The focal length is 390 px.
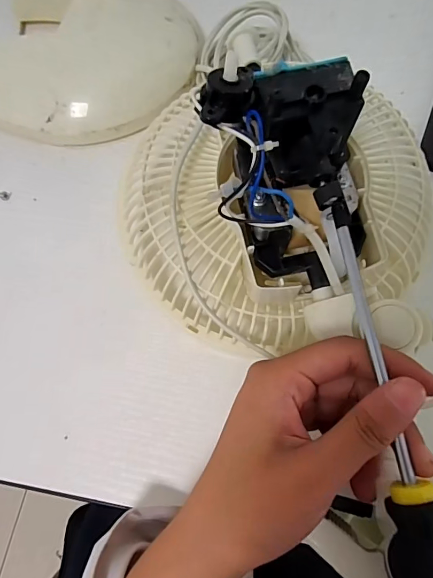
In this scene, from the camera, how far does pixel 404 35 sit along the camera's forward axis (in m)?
0.369

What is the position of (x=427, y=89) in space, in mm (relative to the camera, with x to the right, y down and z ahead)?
(183, -172, 341)

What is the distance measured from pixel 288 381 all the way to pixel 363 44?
0.352 meters

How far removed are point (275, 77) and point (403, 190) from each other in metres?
0.113

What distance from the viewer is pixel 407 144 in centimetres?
24.8

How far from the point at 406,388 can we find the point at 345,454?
0.112 feet

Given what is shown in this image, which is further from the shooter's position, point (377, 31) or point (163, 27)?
point (377, 31)

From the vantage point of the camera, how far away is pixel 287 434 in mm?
161

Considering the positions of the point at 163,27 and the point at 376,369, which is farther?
the point at 163,27

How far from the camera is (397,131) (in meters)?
0.248

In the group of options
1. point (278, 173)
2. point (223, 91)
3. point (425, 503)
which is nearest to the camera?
point (425, 503)

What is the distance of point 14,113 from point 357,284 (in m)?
0.312

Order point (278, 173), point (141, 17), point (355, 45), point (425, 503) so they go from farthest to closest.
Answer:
point (355, 45), point (141, 17), point (278, 173), point (425, 503)

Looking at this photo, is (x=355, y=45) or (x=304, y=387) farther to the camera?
(x=355, y=45)

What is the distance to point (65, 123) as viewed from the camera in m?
0.320

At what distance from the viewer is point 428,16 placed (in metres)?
0.375

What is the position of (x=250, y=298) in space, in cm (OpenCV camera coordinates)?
(2.1, 0.6, 24.1)

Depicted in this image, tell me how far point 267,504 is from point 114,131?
299mm

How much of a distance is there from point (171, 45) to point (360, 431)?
0.326m

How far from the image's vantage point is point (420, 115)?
33.1 centimetres

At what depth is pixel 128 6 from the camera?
325 millimetres

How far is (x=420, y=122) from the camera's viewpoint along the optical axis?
32.7 cm

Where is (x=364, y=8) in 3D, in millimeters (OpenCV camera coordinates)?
(145, -273, 386)
